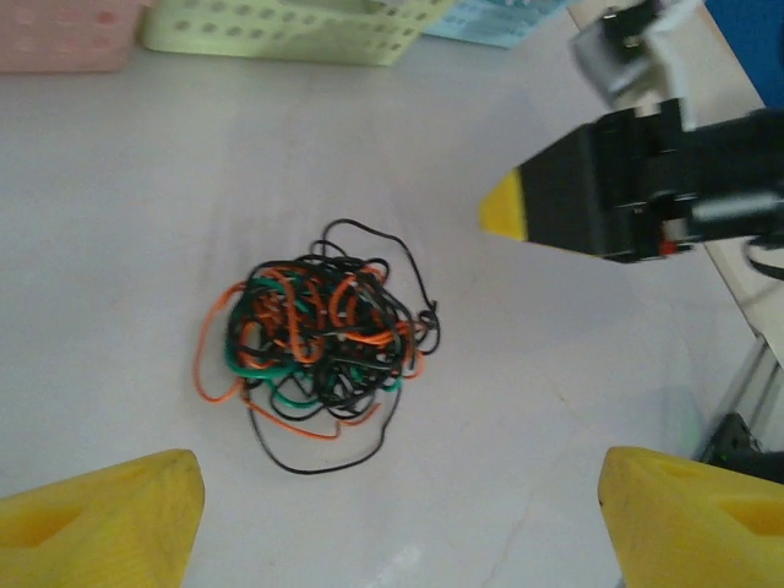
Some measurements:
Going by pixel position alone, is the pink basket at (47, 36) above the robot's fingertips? Yep.
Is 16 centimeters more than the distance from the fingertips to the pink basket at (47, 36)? Nope.
